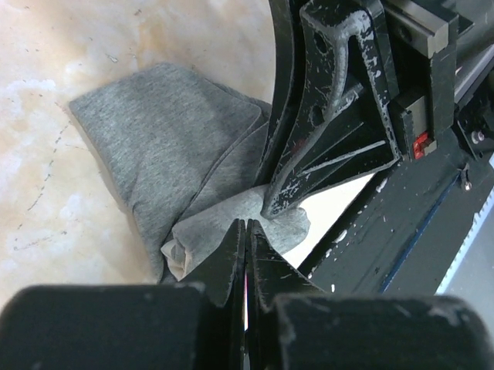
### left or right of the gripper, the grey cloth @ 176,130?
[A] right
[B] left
[B] left

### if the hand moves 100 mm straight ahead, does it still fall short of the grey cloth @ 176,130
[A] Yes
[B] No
[B] No

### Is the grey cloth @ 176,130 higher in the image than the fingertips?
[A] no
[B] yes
[B] yes

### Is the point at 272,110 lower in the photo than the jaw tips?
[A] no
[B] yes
[A] no

